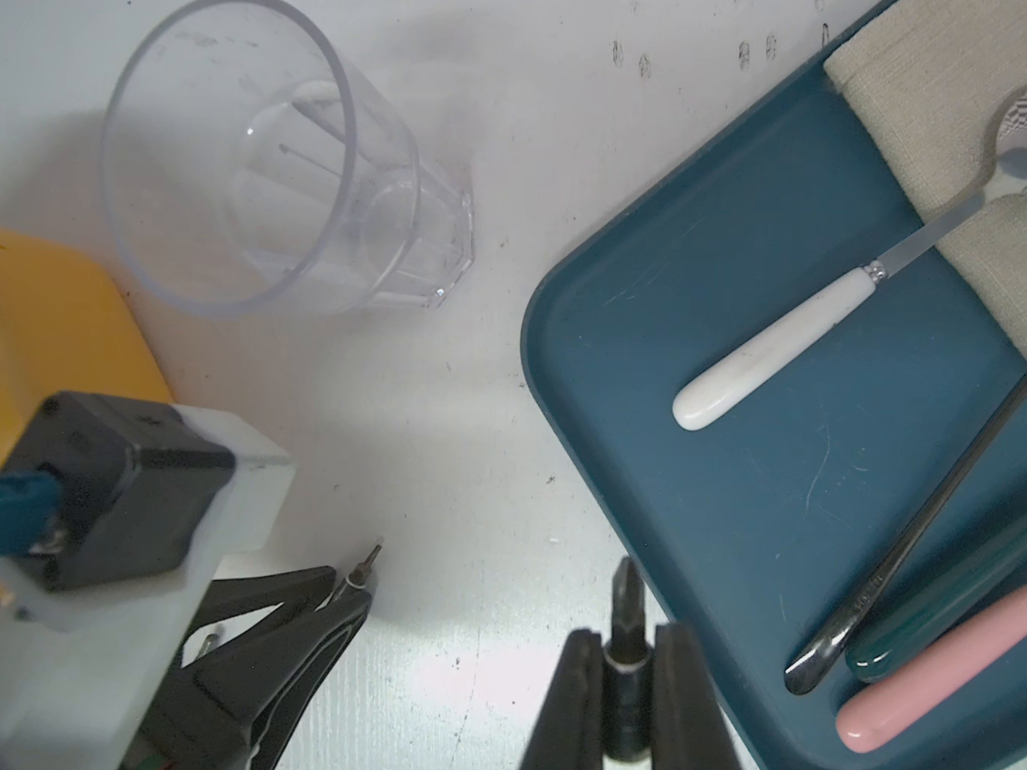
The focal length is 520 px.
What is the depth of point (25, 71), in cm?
27.8
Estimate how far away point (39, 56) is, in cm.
27.6
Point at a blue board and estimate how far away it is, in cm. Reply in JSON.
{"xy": [755, 511], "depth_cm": 19.8}
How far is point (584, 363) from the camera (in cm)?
21.2
